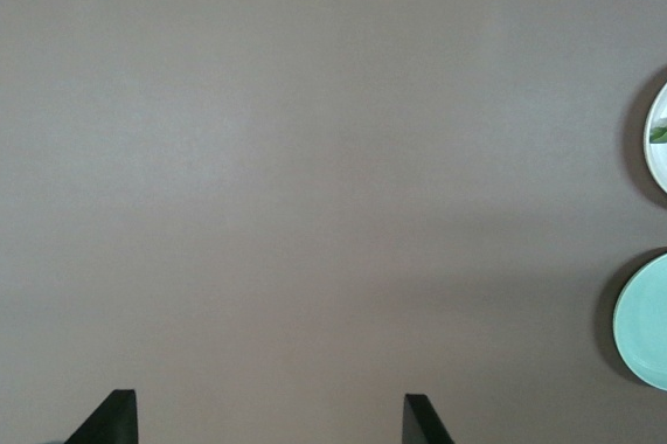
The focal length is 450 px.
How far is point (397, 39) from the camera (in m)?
0.572
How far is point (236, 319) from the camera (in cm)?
63.9
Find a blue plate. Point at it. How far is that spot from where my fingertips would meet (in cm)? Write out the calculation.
Where the fingertips would meet: pixel (270, 415), depth: about 16.4 cm
Blue plate: pixel (641, 310), depth: about 59.6 cm
Forward = object depth - fingertip depth = 59.6 - 16.4 = 43.2 cm
Right of the fingertips: about 46.6 cm
Down from the fingertips: about 2.5 cm
Total distance = sqrt(forward^2 + right^2 + down^2) = sqrt(43.2^2 + 46.6^2 + 2.5^2) = 63.6 cm
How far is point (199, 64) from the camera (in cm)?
59.0
